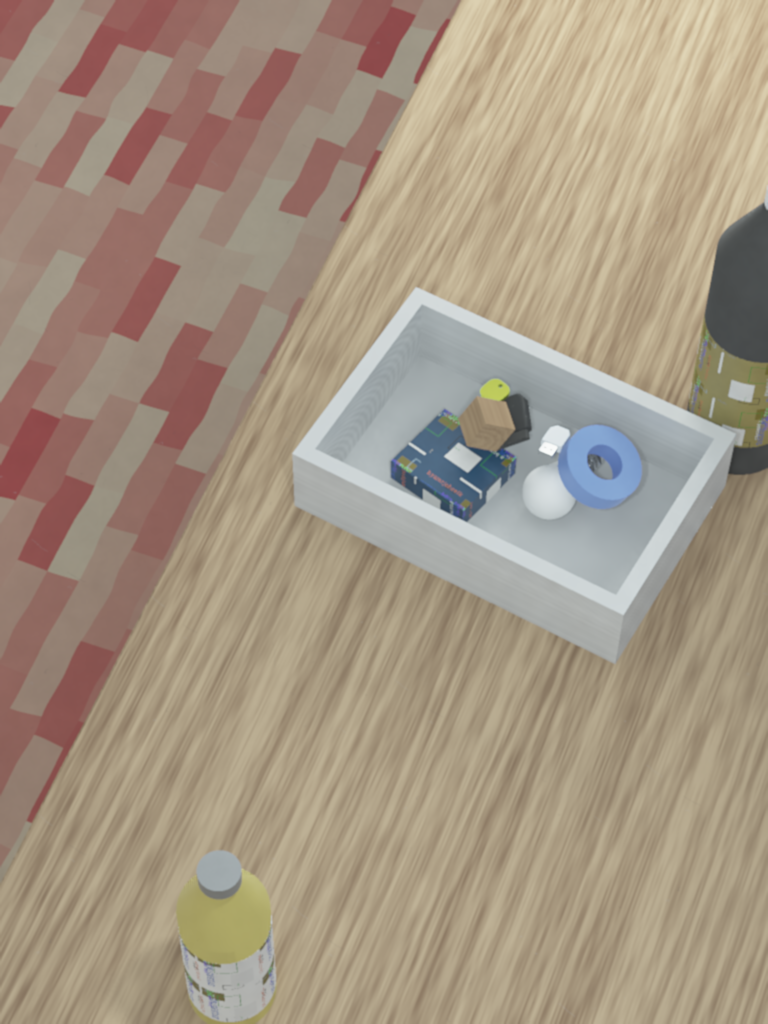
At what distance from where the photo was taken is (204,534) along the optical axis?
202.9cm

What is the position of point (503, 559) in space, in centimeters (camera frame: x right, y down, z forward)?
(9.4, 3.7, 193.3)

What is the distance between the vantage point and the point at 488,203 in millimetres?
2231

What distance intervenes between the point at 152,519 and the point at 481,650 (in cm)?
124.3

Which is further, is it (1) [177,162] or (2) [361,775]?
(1) [177,162]

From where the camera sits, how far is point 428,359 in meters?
2.127

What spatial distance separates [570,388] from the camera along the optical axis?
2.048m

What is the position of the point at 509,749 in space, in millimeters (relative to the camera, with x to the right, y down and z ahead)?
(98, 185, 1919)

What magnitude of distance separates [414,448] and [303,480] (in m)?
0.102

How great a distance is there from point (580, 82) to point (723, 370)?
0.466 m

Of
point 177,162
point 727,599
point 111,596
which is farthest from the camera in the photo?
point 177,162

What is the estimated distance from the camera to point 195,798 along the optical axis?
1.894 meters

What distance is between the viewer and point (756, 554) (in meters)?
2.021

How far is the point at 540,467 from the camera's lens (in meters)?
2.019

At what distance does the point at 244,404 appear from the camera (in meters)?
3.252

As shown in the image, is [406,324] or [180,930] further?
[406,324]

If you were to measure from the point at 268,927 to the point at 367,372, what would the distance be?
1.727ft
